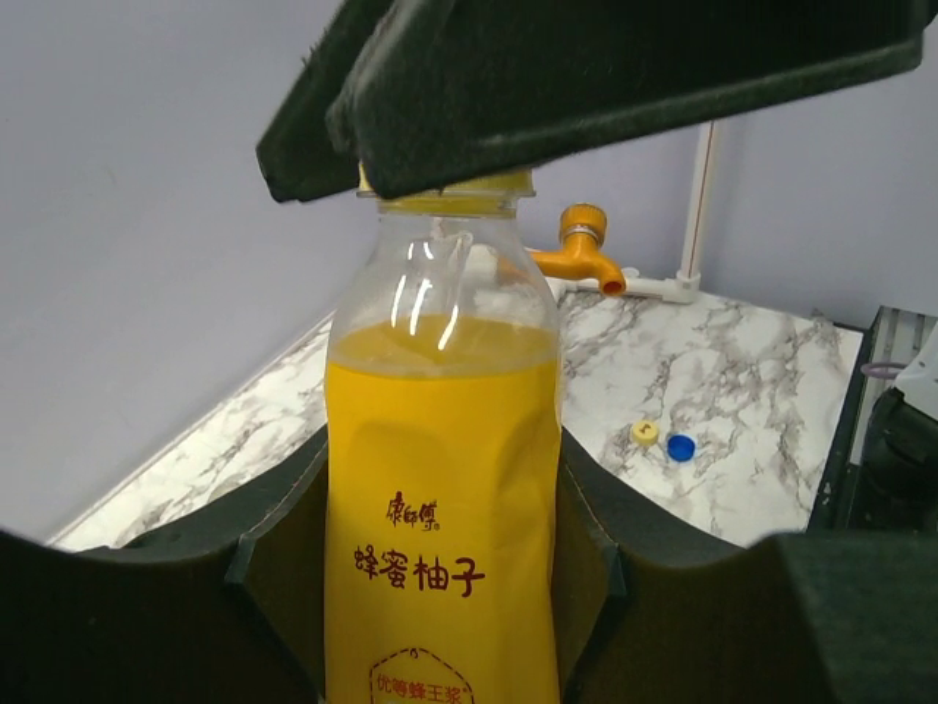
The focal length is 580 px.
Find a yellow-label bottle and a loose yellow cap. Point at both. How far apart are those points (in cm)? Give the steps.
Yellow-label bottle: pixel (438, 440), depth ≈ 9.1 cm
Loose yellow cap: pixel (642, 434), depth ≈ 67.5 cm
Gap in the image plane ≈ 21.8 cm
Depth gap = 67.5 − 9.1 = 58.4 cm
Distance = √(gap in the image plane² + depth gap²) = √(21.8² + 58.4²) = 62.3 cm
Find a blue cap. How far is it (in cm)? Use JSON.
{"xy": [680, 445], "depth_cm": 65.9}
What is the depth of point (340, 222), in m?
0.915
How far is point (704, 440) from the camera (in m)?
0.670
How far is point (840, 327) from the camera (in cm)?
78.8
